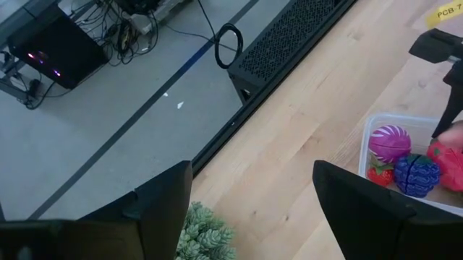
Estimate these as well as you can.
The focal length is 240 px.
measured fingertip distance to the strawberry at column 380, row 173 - 11.5 in
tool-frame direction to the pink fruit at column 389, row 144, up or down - down
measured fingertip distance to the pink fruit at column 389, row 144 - 11.8 in
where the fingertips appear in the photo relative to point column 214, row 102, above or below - below
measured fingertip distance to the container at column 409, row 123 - 13.0 in
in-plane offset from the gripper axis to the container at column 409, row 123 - right by 9.5 in, down by 1.8 in
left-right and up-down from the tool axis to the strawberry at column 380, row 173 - right by 7.6 in, down by 4.3 in
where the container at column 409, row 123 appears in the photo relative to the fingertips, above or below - above
